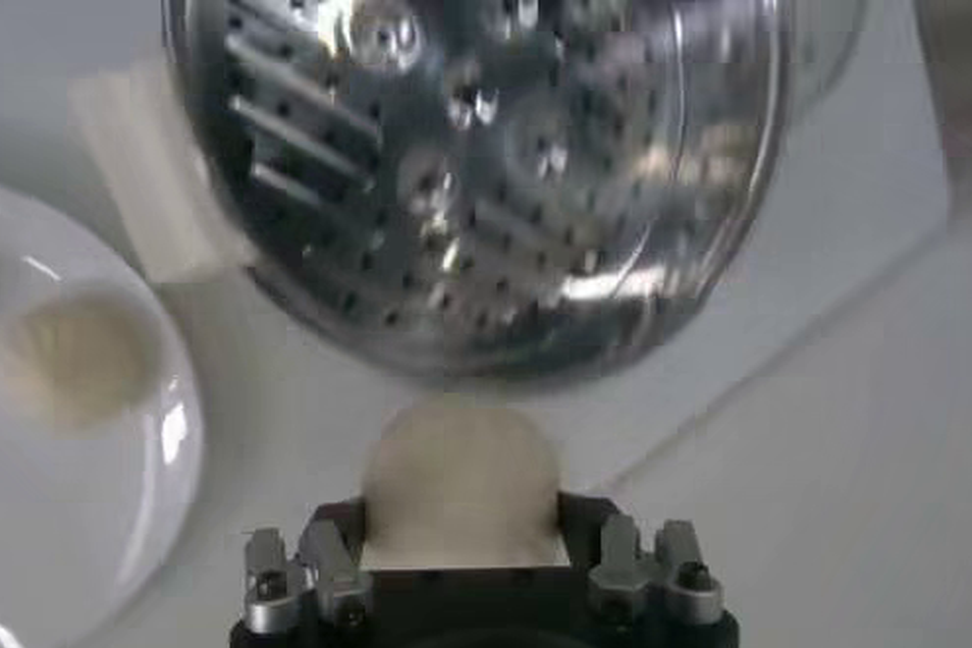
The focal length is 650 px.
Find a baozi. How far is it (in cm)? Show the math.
Location: (462, 478)
Edges: (364, 480), (560, 480)
Size in pixels = 560 - 364 = 196 px
Physical size ~ 7.0 cm
Distance from the camera = focal length * physical size / size in pixels = 650 * 7.0 / 196 = 23.2 cm
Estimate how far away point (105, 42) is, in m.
0.412
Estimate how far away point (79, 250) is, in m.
0.413
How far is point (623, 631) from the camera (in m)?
0.142
